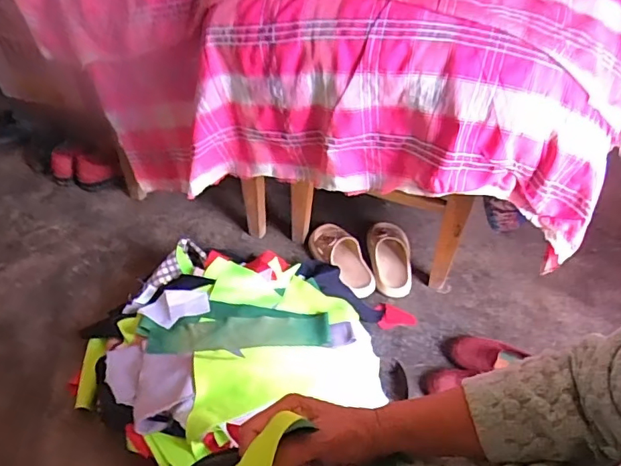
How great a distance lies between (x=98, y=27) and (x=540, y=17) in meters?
0.787

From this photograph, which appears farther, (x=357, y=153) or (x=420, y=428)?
(x=357, y=153)

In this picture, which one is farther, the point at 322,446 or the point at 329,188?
the point at 329,188

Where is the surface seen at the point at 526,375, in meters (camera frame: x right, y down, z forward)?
(0.181, 0.120, 0.400)

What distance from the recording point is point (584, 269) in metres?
1.158

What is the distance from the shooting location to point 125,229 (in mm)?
1244

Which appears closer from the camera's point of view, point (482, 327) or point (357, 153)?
point (357, 153)

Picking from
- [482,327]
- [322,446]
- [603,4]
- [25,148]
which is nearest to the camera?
[322,446]

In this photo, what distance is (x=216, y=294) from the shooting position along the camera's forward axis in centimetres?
97.3

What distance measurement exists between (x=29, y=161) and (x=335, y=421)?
52.84 inches

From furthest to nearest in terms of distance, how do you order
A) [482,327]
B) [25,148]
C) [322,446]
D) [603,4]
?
1. [25,148]
2. [482,327]
3. [603,4]
4. [322,446]

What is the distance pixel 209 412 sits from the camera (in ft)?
2.654

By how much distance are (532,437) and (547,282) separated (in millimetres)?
836

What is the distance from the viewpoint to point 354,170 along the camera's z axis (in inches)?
32.63

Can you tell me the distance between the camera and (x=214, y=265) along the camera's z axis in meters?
1.020

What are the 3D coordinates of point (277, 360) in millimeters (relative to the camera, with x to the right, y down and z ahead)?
(-58, 226, 874)

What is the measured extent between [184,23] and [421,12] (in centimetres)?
43.6

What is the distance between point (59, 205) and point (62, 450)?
2.130 feet

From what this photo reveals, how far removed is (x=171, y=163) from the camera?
1129mm

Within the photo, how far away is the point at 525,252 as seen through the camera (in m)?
1.209

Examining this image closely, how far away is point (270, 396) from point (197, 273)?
1.063ft

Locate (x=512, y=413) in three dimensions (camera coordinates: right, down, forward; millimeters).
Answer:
(164, 147, 387)

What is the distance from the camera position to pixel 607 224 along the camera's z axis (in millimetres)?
1244
